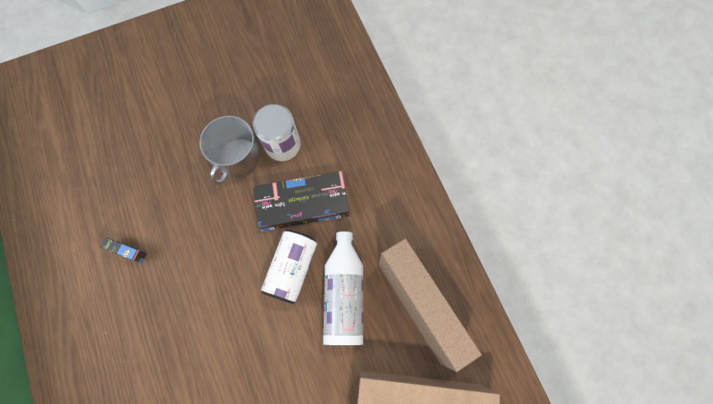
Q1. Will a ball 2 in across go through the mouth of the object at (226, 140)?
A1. yep

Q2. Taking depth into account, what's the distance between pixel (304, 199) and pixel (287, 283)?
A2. 6 in

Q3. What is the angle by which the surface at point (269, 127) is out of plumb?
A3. 90 degrees

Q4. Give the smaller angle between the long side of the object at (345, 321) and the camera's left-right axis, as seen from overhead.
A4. 90 degrees

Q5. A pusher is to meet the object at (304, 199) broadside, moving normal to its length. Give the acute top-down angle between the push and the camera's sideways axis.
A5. 82 degrees

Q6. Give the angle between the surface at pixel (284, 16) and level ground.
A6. 0 degrees

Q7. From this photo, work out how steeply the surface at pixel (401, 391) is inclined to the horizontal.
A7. 0 degrees

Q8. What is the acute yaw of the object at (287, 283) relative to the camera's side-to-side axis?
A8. 72 degrees

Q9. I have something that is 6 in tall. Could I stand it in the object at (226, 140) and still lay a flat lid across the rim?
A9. nope

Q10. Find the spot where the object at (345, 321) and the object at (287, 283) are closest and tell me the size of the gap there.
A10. 1 in

